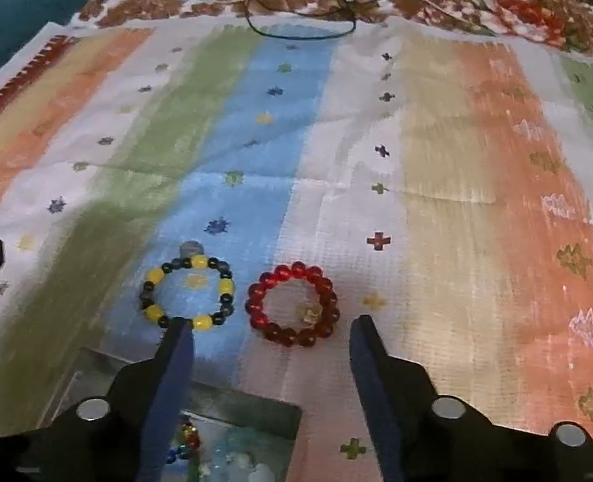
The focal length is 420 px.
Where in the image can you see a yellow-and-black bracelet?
[198, 262]

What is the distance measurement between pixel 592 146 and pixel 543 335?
0.31 m

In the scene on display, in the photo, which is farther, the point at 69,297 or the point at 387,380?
the point at 69,297

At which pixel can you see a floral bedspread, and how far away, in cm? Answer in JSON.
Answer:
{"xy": [520, 0], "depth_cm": 65.9}

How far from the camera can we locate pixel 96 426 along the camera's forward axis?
0.07 meters

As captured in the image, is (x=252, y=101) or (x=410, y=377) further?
(x=252, y=101)

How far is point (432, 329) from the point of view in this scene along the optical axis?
294 mm

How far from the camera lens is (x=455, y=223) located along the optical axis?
0.36m

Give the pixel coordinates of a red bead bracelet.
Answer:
(256, 309)

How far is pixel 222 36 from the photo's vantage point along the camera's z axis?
0.64 meters

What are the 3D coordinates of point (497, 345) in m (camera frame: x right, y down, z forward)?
(0.150, 0.078, 0.282)

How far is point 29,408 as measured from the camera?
0.25 metres

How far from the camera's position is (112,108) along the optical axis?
515 millimetres

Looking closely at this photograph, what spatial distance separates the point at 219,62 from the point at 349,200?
339mm

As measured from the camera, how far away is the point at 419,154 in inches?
16.46

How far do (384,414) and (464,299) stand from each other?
25.1cm

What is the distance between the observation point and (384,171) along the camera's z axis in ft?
1.32

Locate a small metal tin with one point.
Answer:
(283, 474)

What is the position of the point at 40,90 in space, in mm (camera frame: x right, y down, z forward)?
(-429, -251, 583)

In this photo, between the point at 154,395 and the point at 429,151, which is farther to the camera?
the point at 429,151

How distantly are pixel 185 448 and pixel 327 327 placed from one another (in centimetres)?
13.1
